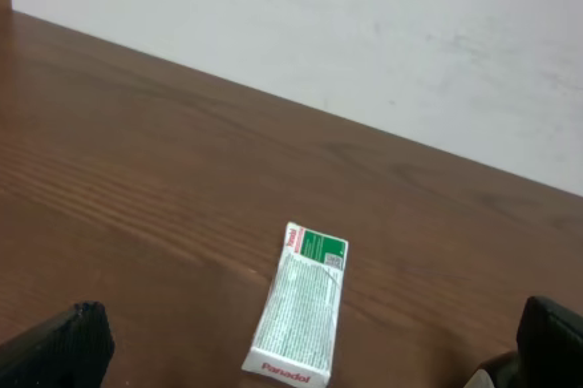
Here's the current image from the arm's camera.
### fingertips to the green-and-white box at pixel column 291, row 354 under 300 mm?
yes

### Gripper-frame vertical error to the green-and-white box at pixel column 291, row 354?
135 mm down

